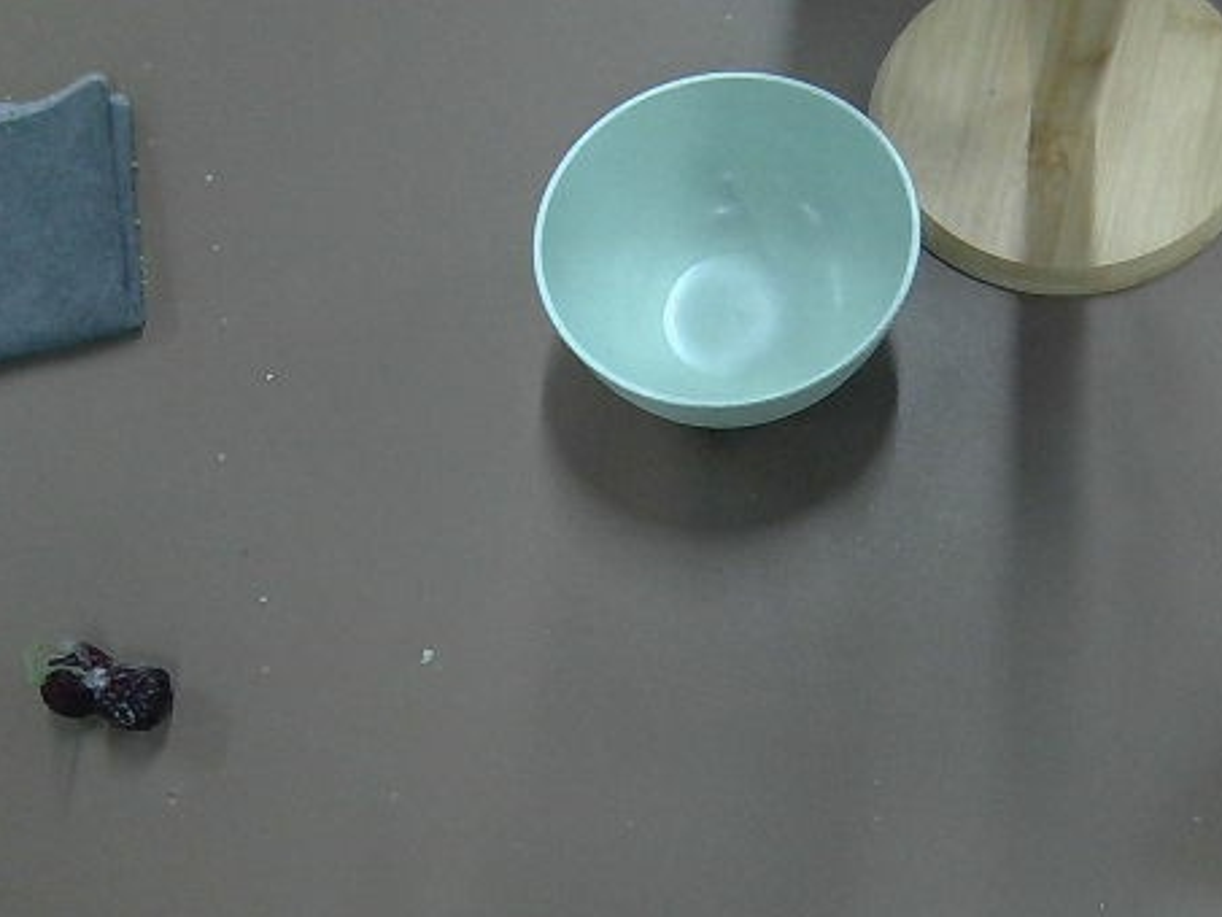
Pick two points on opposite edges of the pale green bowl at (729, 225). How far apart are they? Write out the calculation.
Actual size ≈ 13.0 cm
Opposite edges: (598, 373), (860, 112)
Size in pixels = √((860 − 598)² + (373 − 112)²) = 370 px
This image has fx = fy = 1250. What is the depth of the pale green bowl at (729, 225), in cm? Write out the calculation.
Depth = focal length × actual size ÷ size in pixels = 1250 × 13.0 ÷ 370 = 43.9 cm
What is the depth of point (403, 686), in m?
0.460
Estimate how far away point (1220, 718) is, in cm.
42.5
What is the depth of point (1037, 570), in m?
0.446
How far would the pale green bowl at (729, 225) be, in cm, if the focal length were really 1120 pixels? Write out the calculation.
Depth = focal length × actual size ÷ size in pixels = 1120 × 13.0 ÷ 370 = 39.4 cm
